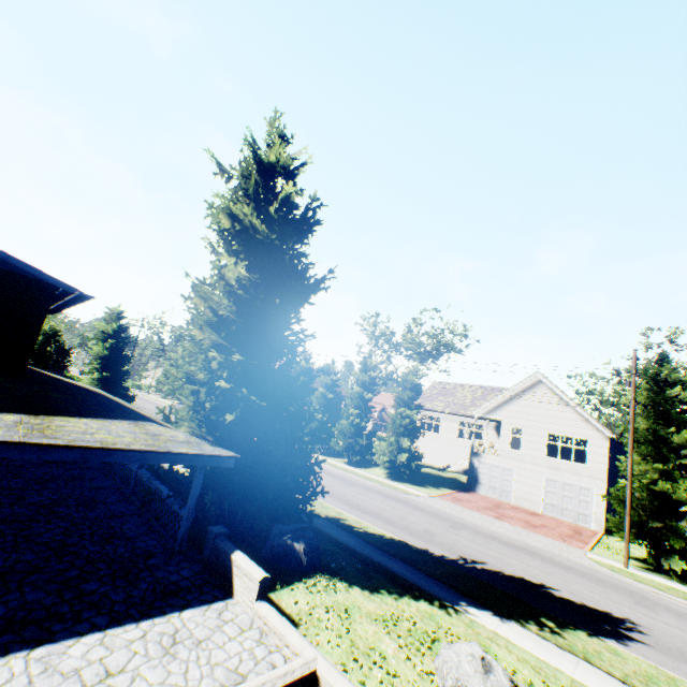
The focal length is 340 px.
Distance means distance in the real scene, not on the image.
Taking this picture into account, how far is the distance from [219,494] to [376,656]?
650 cm

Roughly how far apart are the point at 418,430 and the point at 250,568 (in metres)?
25.4

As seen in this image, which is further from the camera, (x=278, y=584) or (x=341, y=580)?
(x=341, y=580)

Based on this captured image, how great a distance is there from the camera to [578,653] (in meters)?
8.99

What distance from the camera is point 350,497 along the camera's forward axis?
21125 mm

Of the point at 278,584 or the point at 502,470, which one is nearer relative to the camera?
the point at 278,584

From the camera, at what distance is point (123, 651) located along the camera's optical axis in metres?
6.13

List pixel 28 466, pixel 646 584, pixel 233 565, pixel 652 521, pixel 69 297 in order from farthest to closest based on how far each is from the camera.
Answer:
pixel 652 521
pixel 646 584
pixel 28 466
pixel 69 297
pixel 233 565

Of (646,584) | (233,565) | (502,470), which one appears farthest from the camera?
(502,470)

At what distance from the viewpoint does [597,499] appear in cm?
2503

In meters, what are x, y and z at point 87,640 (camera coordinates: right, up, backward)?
(-4.62, -5.35, -6.20)

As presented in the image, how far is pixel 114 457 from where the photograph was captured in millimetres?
8320

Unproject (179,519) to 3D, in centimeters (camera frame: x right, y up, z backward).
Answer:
(-502, -538, -1053)

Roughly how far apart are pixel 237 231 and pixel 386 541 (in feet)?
44.6

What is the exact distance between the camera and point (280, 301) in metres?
11.5

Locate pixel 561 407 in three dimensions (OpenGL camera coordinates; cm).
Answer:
(1791, -524, -2816)

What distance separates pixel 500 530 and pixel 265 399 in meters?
17.6

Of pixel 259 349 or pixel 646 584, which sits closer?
pixel 259 349

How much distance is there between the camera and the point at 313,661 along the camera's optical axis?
640 cm

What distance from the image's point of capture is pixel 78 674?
5.49 meters

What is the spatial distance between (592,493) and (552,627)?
1979 centimetres

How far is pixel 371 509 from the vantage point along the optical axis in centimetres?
1942

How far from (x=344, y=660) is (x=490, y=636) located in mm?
4335
